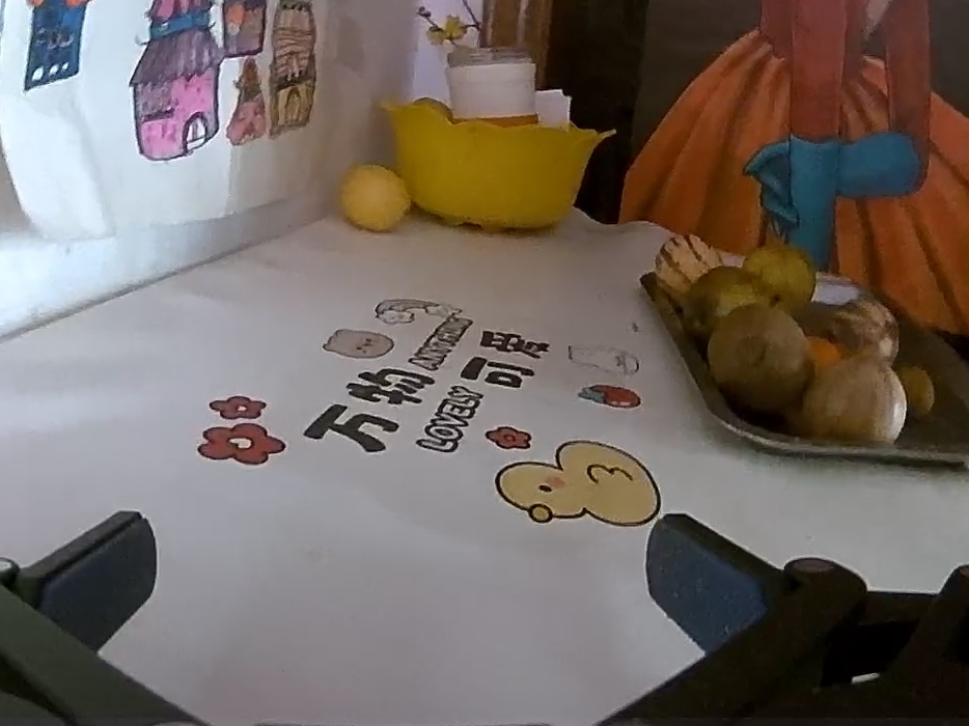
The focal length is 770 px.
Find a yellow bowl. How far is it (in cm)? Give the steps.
Position in the image: (477, 173)
Opposite edges: (396, 153), (579, 185)
Span in pixels = √((579 − 396)² + (185 − 153)²) = 186 px
Actual span ≈ 16.9 cm
Depth = focal length × actual span / span in pixels = 770 × 16.9 / 186 = 70.0 cm
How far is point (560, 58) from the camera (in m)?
0.976
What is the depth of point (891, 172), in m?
0.868
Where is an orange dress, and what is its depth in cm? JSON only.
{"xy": [939, 248], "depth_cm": 87.2}
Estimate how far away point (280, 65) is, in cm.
51.5
